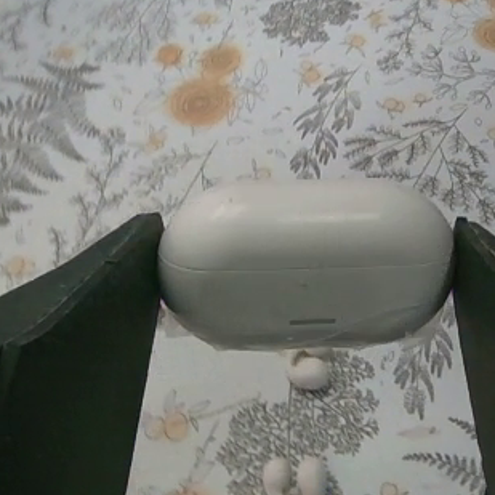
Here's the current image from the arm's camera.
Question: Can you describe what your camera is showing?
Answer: A pale, rounded case is held between two dark gripper jaws above a light surface printed with grey plants and orange flowers, with a few small whitish objects below it.

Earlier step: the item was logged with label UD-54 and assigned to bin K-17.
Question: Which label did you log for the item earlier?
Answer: The label I logged was UD-54.

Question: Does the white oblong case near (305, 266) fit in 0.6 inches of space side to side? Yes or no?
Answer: No.

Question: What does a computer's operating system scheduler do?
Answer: It decides which process or thread gets to run on the processor and when.

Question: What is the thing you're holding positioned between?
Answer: It is between the two jaws of my gripper.

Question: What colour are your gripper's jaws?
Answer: They are a very dark green, close to black.

